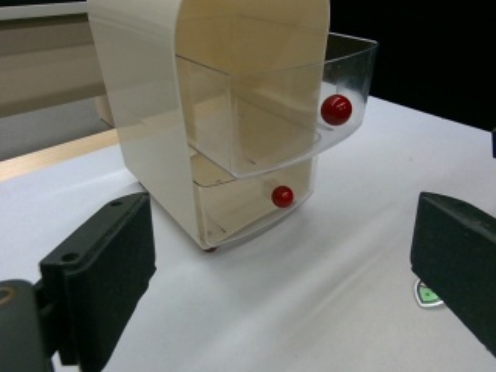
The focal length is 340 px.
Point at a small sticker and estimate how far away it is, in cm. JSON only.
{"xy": [423, 298], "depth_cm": 24.6}
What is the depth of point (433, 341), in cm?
22.3
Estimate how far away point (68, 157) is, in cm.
45.9
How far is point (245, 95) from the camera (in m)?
0.163
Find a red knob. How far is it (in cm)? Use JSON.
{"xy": [337, 104], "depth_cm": 18.7}
